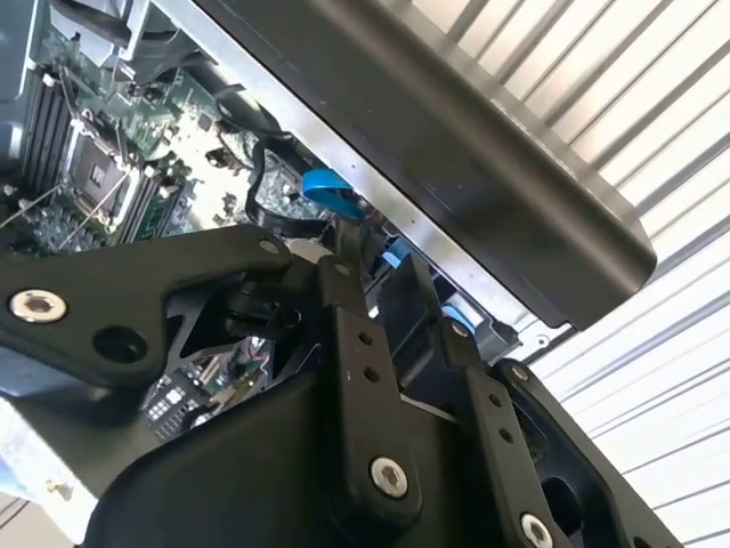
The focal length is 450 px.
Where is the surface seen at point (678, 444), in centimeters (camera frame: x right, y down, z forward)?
(22.9, 12.6, 32.5)

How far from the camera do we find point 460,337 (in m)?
0.118

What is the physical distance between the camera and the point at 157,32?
0.189m

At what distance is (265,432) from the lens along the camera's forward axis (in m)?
0.071

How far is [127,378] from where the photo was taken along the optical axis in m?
0.064

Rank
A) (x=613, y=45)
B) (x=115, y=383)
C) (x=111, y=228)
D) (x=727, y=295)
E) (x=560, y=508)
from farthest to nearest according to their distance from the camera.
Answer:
(x=111, y=228) → (x=727, y=295) → (x=613, y=45) → (x=560, y=508) → (x=115, y=383)

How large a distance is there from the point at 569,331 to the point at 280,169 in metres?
0.250

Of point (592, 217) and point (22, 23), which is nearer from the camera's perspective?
point (592, 217)

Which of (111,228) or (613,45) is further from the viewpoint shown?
(111,228)

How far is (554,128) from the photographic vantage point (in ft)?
0.919

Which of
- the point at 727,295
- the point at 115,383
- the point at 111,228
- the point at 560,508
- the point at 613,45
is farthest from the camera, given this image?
the point at 111,228

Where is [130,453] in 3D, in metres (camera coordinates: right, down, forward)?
(-0.034, 0.027, 0.066)

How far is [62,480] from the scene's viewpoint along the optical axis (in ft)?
0.205

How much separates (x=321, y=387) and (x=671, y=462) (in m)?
0.365

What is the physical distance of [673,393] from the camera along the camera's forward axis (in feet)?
1.026

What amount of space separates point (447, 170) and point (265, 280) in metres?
0.073

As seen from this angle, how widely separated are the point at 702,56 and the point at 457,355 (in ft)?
0.800

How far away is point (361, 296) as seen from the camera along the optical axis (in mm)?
111

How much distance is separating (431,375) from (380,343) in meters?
0.023

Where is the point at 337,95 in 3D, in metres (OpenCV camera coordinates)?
(-0.009, -0.059, 0.149)

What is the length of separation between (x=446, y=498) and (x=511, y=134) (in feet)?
0.362

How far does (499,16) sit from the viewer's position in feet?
0.870

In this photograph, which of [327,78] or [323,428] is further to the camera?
[327,78]
